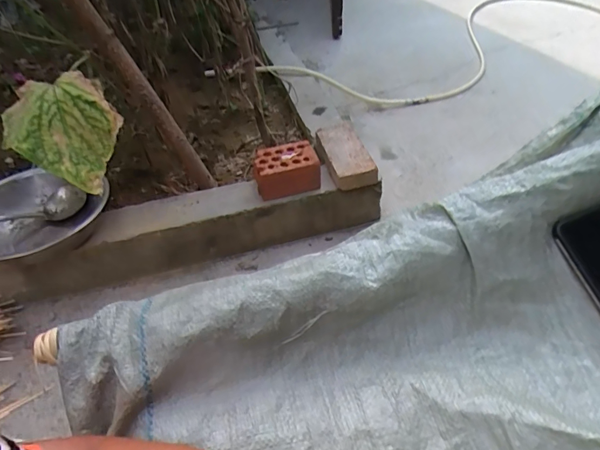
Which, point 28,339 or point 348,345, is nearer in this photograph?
point 348,345

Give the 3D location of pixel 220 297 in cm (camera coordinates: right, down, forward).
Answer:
(-7.1, 6.5, 36.4)

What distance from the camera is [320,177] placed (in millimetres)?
1007

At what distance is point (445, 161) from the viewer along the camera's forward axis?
53.62 inches

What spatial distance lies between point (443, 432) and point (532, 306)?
0.518 ft

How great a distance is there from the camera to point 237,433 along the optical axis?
1.104 feet

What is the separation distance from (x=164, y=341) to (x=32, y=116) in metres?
0.519

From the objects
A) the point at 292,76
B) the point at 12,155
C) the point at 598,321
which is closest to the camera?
the point at 598,321

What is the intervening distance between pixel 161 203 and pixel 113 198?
184 millimetres

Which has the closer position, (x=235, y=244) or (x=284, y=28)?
(x=235, y=244)

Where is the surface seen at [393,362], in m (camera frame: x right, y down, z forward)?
(0.089, 0.131, 0.389)

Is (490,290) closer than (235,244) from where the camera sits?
Yes

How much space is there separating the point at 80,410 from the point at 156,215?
0.677 m

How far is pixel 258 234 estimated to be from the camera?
3.543 ft

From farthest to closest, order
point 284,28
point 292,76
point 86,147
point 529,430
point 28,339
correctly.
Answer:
point 284,28
point 292,76
point 28,339
point 86,147
point 529,430

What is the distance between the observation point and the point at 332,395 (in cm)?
36.9

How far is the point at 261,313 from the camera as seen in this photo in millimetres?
363

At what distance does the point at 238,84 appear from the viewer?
4.347ft

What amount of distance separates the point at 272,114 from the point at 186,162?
1.291 ft

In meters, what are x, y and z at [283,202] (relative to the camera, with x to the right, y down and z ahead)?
(-0.041, -0.055, 0.996)

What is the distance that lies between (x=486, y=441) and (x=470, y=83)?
1615 mm

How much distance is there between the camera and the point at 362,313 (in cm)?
38.3

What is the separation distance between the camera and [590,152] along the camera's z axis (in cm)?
40.0
